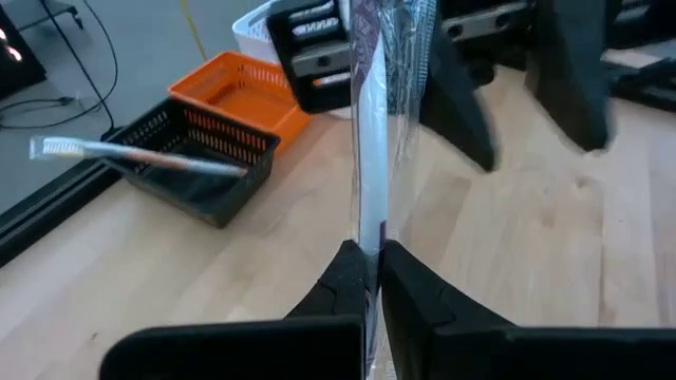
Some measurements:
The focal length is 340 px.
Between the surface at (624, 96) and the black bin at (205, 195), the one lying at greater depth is the surface at (624, 96).
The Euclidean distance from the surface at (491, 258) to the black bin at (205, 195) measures 30 cm.
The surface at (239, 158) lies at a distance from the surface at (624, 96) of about 57 cm.
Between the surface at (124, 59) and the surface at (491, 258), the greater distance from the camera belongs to the surface at (124, 59).
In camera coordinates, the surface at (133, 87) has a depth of 192 cm.
